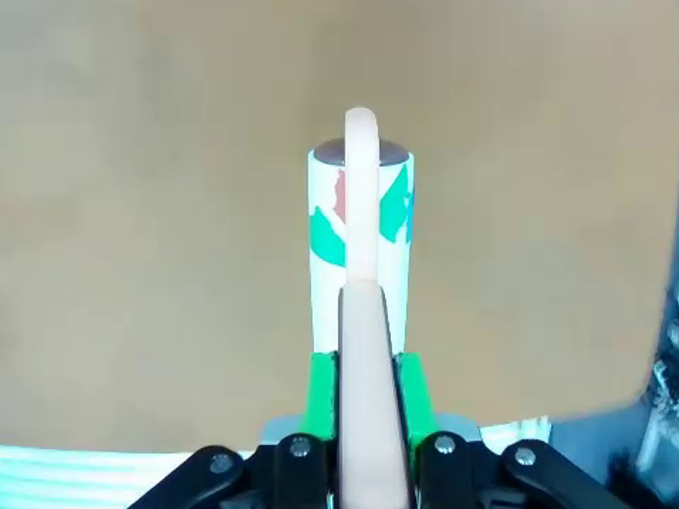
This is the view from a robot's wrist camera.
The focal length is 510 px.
Next: depth of the spot at pixel (300, 39) minus depth of the lint roller at (361, 218). I need it in mm. Answer: 226
whats closer to the camera the spot at pixel (67, 191) or the spot at pixel (570, 428) Answer: spot at pixel (67, 191)
Looking at this photo, what's the depth of the spot at pixel (166, 36)? I need it in mm. Answer: 388
